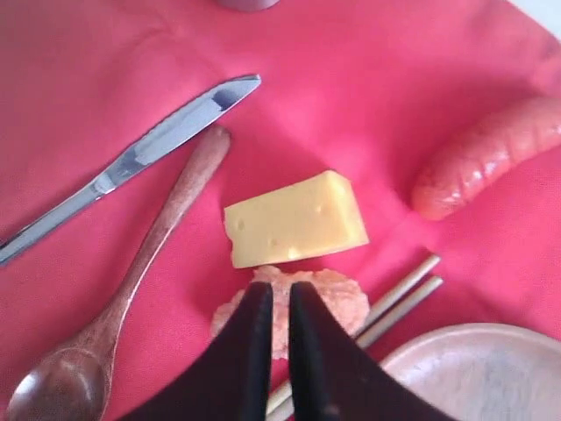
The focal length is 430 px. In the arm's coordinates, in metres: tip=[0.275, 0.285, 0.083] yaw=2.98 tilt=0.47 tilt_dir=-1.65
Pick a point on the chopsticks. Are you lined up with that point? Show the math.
Chopsticks: at (403, 282)
Where the gripper would land: (285, 282)
Error right in the image ≈ 0.060 m
Error up in the image ≈ 0.001 m
Image right, in the arm's axes = (cos(yaw), sin(yaw)) = (cos(2.98), sin(2.98)) = (-0.987, 0.161)
Image up, in the arm's axes = (-sin(yaw), cos(yaw)) = (-0.161, -0.987)
Move = error right × image right + error up × image up = 0.060 × (-0.987, 0.161) + 0.001 × (-0.161, -0.987) = (-0.059, 0.009) m
Goal = tip + move = (0.275, 0.285) + (-0.059, 0.009) = (0.216, 0.294) m
Length of the move = √((-0.059)² + 0.009²) = 0.060 m
Lined up (within 0.02 m)? 0.060 ≥ 0.02, so no
